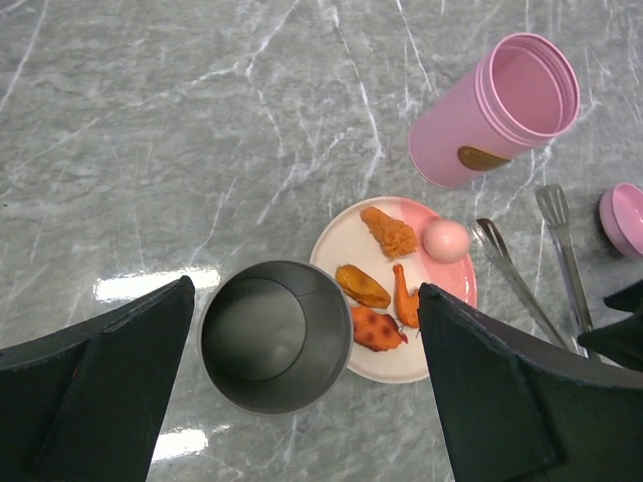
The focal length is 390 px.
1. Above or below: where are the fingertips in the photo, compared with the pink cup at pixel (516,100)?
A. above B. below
B
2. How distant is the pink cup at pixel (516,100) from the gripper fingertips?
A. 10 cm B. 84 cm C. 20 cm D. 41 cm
D
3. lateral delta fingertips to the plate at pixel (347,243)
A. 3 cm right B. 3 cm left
A
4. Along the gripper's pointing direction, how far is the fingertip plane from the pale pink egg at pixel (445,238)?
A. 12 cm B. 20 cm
B
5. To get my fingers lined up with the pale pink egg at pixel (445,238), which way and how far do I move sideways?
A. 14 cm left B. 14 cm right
B
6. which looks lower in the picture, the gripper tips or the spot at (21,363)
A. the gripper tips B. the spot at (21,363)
B
